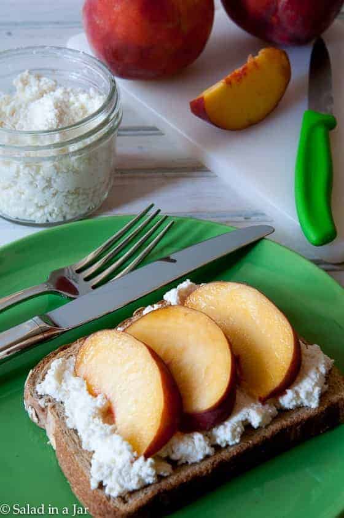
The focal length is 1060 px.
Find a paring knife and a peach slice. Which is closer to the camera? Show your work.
Paring knife: at (317, 152), depth ≈ 58.1 cm
Peach slice: at (193, 362), depth ≈ 43.0 cm
Comparison: 43.0 < 58.1
Closer to the camera: peach slice
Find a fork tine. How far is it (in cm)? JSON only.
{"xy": [110, 241], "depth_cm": 52.3}
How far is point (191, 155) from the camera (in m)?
0.620
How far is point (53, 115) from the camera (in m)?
0.546
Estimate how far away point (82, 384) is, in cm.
43.5
